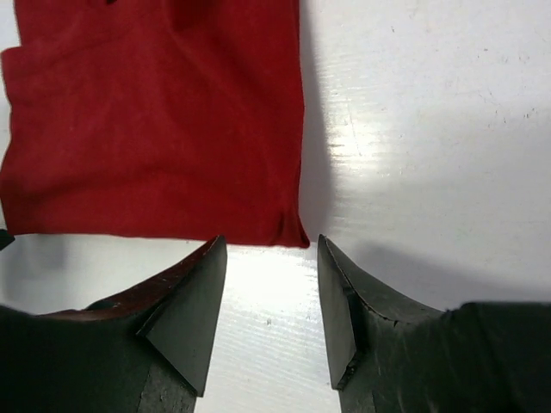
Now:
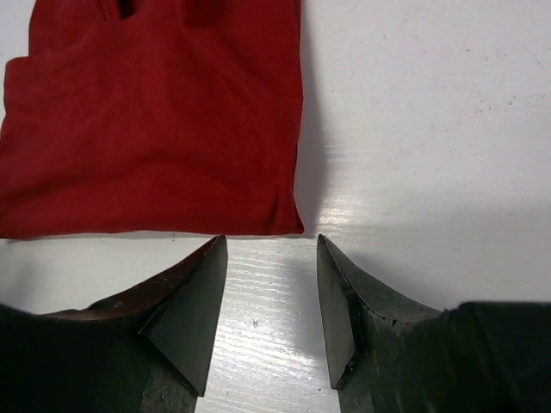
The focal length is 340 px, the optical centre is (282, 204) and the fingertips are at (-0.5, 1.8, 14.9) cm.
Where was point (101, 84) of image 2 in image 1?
[97, 81]
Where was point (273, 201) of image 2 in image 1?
[278, 221]
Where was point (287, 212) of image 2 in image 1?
[293, 231]
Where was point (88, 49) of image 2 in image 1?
[79, 41]
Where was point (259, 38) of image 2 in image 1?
[255, 36]
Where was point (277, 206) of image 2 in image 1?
[282, 226]
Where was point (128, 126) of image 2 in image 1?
[130, 130]
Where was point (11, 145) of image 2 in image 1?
[22, 144]
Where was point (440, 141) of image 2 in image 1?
[449, 156]
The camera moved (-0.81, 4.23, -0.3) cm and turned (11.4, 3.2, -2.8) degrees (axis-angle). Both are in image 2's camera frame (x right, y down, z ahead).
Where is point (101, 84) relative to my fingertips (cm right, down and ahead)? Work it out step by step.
In image 1: (97, 81)
Lens distortion: small
With the camera's turn undone = (97, 81) rotated by (-11.4, -3.2, 2.8) degrees = (87, 142)
Disparity in y = 142 − 84 = 58 px
Pixels from centre = 142 − 204 = -62 px
Depth = (focal length × move down − pixels from centre × move ahead) ÷ disparity = (340 × 4.23 − (-62) × (-0.3)) ÷ 58 = (1438.2 − 18.6) ÷ 58 = 1419.6 ÷ 58 = 24.5 cm
Right of the camera ≈ -13.3 cm
Down from the camera ≈ -8.8 cm
From the fingertips = (right, down, depth) − fingertips = (-13.3, -8.8, 24.5) − (-0.5, 1.8, 14.9) = (-12.8, -10.6, 9.6) cm
Between the fingers? no
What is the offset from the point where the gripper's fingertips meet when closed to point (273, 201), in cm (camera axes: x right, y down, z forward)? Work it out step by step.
In image 1: (278, 221)
Lens distortion: small
With the camera's turn undone = (278, 221) rotated by (-11.4, -3.2, 2.8) degrees = (256, 290)
Disparity in y = 290 − 201 = 89 px
Pixels from centre = 290 − 204 = 86 px
Depth = (focal length × move down − pixels from centre × move ahead) ÷ disparity = (340 × 4.23 − 86 × (-0.3)) ÷ 89 = (1438.2 − (-25.8)) ÷ 89 = 1464 ÷ 89 = 16.4 cm
Right of the camera = (x − centre x) × depth ÷ focal length = (273 − 282) × 16.4 ÷ 340 = -0.4 cm
Down from the camera = (y − centre y) × depth ÷ focal length = (201 − 204) × 16.4 ÷ 340 = -0.1 cm
From the fingertips = (right, down, depth) − fingertips = (-0.4, -0.1, 16.4) − (-0.5, 1.8, 14.9) = (0.1, -1.9, 1.5) cm
Between the fingers? no
